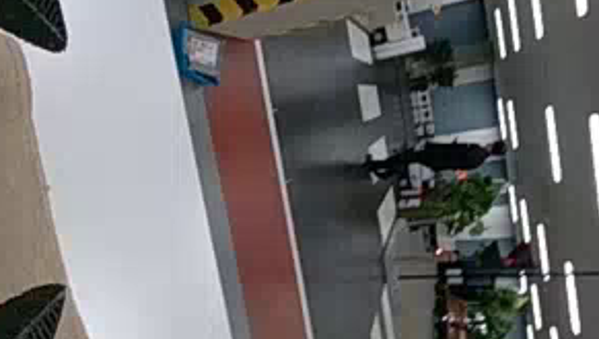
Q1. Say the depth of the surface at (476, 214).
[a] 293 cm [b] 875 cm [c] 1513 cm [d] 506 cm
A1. b

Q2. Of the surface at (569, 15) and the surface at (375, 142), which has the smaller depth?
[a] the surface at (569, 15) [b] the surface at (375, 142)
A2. a

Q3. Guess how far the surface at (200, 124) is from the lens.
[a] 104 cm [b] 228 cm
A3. b

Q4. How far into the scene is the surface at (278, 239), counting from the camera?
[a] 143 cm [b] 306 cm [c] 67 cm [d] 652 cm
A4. b

